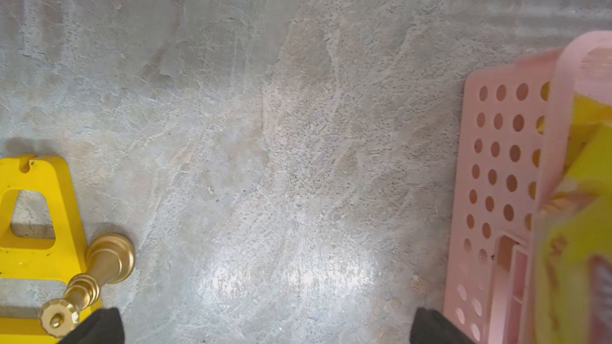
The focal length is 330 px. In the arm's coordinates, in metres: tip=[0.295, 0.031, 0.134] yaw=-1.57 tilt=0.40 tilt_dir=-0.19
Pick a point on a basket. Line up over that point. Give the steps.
Basket: pixel (493, 157)
Spot straight below the gripper: (253, 199)
Offset right in the picture ≈ 0.135 m
Offset up in the picture ≈ 0.030 m
Picture right, in the arm's axes = (cos(yaw), sin(yaw)) = (cos(-1.57), sin(-1.57)) = (0.001, -1.000)
Picture up, in the arm's axes = (-sin(yaw), cos(yaw)) = (1.000, 0.001)
Move = offset right × picture right + offset up × picture up = 0.135 × (0.001, -1.000) + 0.030 × (1.000, 0.001) = (0.030, -0.135) m
Target = tip + move = (0.295, 0.031) + (0.030, -0.135) = (0.325, -0.104) m
Distance to move = √(0.030² + (-0.135)²) = 0.138 m
Lined up before moving (within 0.02 m)? 0.138 ≥ 0.02, so no
